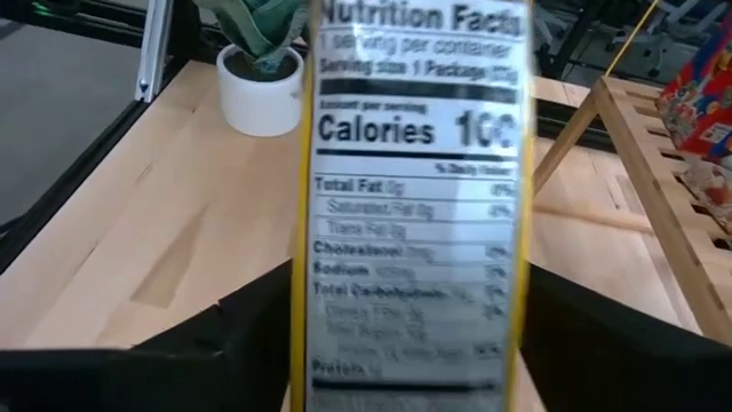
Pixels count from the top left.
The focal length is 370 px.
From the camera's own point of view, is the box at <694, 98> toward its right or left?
Right
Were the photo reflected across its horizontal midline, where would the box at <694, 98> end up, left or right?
Right
